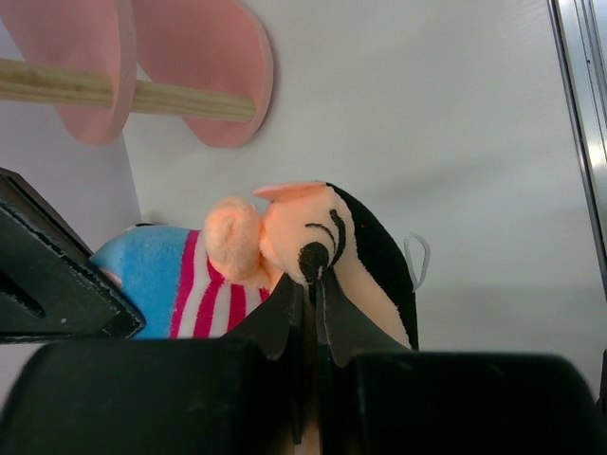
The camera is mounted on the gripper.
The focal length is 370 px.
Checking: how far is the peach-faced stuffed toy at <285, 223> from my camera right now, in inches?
~5.4 in.
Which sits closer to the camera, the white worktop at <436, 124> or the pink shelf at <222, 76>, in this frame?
The white worktop.
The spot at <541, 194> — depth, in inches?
~11.6 in.
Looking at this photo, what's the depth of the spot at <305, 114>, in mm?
~431 mm.
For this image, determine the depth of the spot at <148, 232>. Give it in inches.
~6.2 in.
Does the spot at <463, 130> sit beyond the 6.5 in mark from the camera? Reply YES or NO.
YES.
